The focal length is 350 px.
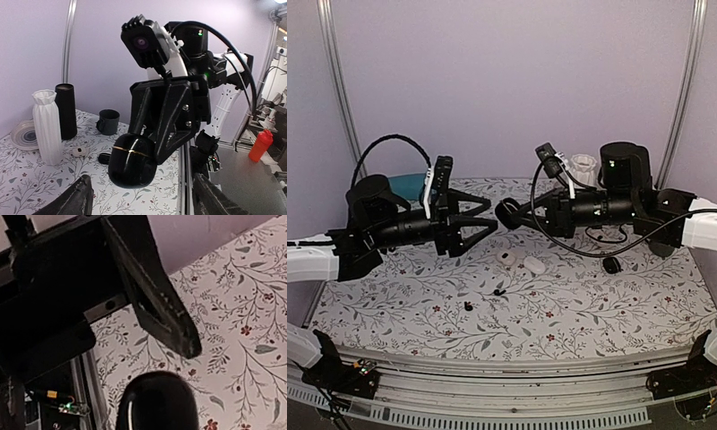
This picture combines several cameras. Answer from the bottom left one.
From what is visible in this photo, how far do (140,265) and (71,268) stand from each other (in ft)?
0.157

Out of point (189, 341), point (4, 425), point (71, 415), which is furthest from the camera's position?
point (71, 415)

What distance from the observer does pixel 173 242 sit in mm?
747

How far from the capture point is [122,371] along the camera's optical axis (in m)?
0.575

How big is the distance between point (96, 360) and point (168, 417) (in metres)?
0.548

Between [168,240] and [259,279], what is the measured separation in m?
0.242

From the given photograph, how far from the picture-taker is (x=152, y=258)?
0.480ft

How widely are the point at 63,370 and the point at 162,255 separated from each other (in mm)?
334

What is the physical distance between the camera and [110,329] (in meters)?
0.663

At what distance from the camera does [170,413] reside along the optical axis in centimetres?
8.4

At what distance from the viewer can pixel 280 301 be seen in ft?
1.715

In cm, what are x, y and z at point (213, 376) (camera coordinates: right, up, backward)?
(10.0, -7.8, -48.9)

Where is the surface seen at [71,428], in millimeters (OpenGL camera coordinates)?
(-114, -169, -530)

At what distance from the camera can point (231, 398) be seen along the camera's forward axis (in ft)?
1.482

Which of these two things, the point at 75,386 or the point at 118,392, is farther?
the point at 75,386

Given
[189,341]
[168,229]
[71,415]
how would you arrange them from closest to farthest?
[189,341] < [71,415] < [168,229]

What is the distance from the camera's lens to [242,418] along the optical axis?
42.3 cm

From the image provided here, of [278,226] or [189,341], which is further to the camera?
[278,226]

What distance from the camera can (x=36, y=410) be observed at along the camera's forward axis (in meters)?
0.598

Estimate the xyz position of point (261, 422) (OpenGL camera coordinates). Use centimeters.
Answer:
(14.6, -12.7, -40.8)

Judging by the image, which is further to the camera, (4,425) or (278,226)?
(278,226)

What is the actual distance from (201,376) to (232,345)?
0.068 meters

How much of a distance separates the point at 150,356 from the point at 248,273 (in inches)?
9.03
